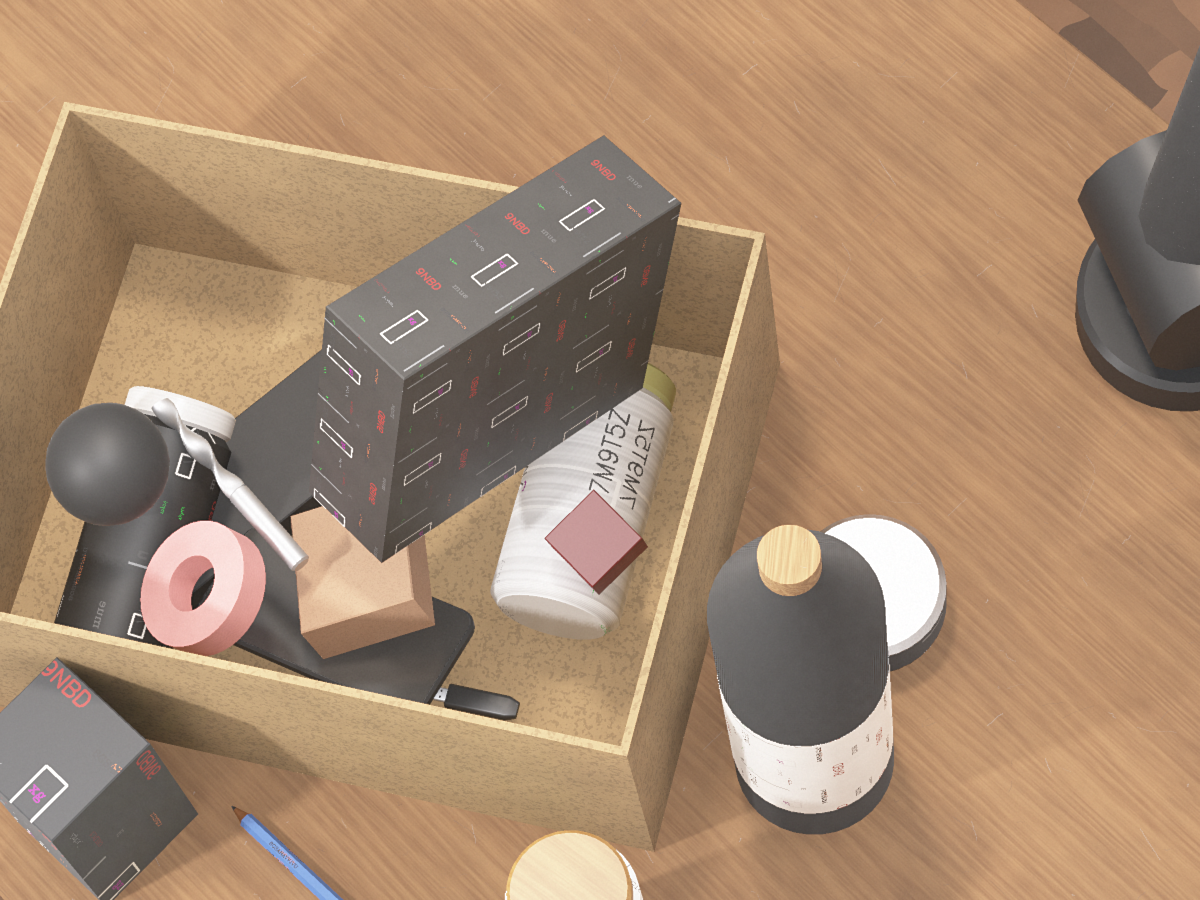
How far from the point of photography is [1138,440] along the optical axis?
1.976 metres

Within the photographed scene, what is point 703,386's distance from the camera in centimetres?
201.1

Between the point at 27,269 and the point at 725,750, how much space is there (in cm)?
46.8

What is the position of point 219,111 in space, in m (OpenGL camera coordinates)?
(-0.231, 0.206, -2.117)

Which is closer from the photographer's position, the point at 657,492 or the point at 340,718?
the point at 340,718

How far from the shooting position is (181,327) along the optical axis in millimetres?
2058

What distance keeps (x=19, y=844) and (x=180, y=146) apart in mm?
400

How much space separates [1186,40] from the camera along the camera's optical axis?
9.308 feet

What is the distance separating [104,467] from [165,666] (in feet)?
0.380

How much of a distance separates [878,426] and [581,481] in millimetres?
190

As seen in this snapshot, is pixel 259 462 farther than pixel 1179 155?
Yes

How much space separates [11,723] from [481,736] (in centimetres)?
25.5

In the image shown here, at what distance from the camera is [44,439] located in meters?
1.996

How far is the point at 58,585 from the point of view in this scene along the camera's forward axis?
200.1 centimetres

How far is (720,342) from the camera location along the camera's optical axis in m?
1.997

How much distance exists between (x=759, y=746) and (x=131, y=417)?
384 mm

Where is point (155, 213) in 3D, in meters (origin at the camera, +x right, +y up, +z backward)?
(-0.260, 0.138, -2.033)

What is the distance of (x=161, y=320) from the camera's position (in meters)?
2.061

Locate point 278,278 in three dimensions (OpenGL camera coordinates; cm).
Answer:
(-19.1, 10.2, -206.5)

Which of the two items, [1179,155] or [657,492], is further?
[657,492]

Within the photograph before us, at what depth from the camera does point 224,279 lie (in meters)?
2.068
